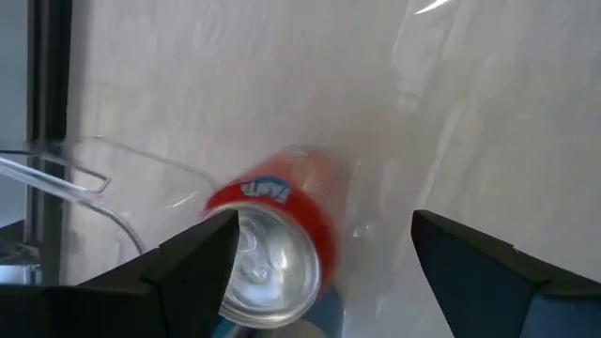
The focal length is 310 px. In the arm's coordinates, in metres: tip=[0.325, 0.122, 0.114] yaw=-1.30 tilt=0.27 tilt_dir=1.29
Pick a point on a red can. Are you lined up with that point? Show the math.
Red can: pixel (278, 234)
Where the gripper would land: (354, 164)
Gap right in the image: about -0.020 m
Gap up in the image: about -0.005 m
Image right, in the arm's axes = (cos(yaw), sin(yaw)) = (cos(-1.30), sin(-1.30)) = (0.267, -0.964)
Image up, in the arm's axes = (-sin(yaw), cos(yaw)) = (0.964, 0.267)
Move = gap right * image right + gap up * image up = -0.020 * (0.267, -0.964) + (-0.005) * (0.964, 0.267) = (-0.010, 0.018) m
Target = tip + move = (0.325, 0.122) + (-0.010, 0.018) = (0.315, 0.140) m
Length of the move = sqrt((-0.010)^2 + 0.018^2) = 0.021 m
Lined up (within 0.02 m)? 0.021 >= 0.02, so no
